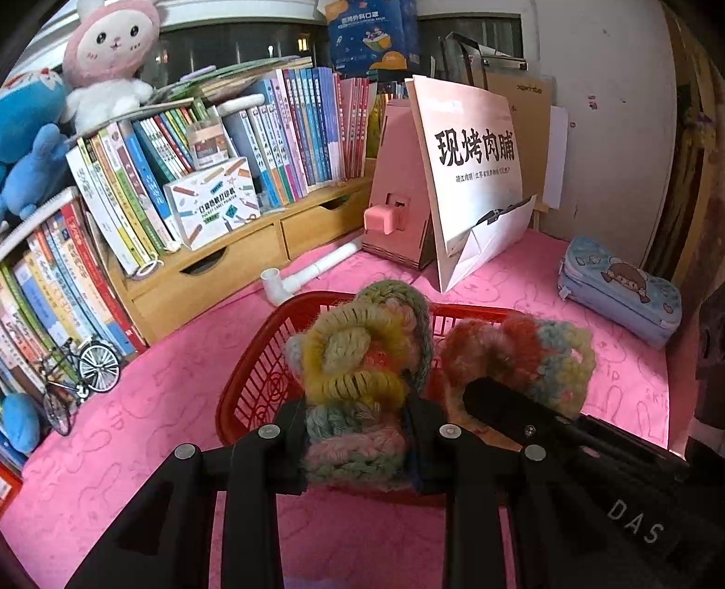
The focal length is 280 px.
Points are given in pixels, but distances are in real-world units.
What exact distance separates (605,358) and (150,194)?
0.623 meters

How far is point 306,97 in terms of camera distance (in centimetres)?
38.0

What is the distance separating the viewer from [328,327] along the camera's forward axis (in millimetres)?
105

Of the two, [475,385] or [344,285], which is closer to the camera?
[475,385]

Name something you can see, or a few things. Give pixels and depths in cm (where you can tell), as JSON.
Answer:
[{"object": "red basket", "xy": [253, 387], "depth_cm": 18.7}, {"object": "padded blue pencil case", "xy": [618, 294]}, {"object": "white plastic pipe", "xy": [308, 271], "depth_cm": 39.0}, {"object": "white paper bag", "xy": [474, 179], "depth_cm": 33.8}]

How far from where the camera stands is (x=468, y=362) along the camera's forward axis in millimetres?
124

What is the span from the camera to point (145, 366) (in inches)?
10.70

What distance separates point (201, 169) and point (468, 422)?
15.58 inches

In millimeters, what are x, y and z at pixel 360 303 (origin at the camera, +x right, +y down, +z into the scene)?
(-1, 4, 115)

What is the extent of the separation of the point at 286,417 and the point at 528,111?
1.951 feet

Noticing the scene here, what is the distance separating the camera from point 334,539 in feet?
0.474

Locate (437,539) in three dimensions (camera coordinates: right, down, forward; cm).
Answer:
(5.3, 17.2, 13.9)

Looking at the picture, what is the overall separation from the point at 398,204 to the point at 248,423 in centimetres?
34.4

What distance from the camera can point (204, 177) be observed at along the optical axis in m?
0.298

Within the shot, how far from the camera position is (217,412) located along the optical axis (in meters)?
0.146

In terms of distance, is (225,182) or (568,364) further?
(225,182)

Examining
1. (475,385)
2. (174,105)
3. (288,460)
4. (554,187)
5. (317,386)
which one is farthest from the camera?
(554,187)

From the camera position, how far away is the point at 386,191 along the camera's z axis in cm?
39.7
